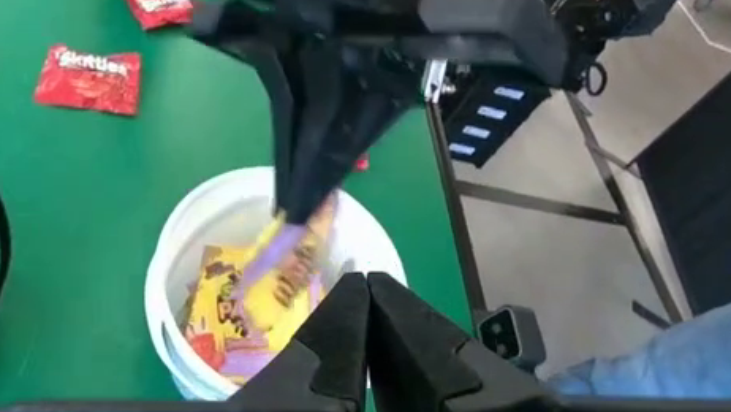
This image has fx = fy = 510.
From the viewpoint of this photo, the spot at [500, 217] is 182.6 cm away.
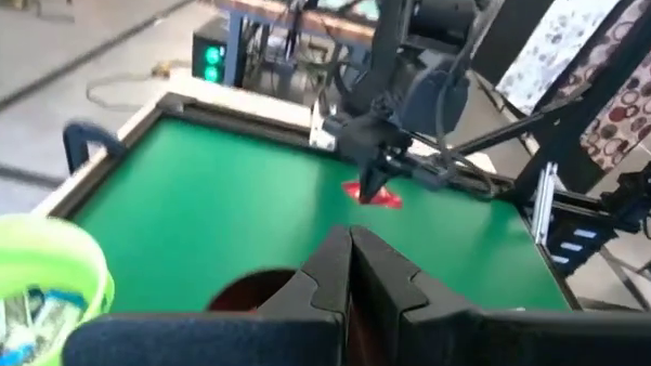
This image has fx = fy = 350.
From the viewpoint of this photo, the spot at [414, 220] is 60.7 cm away.
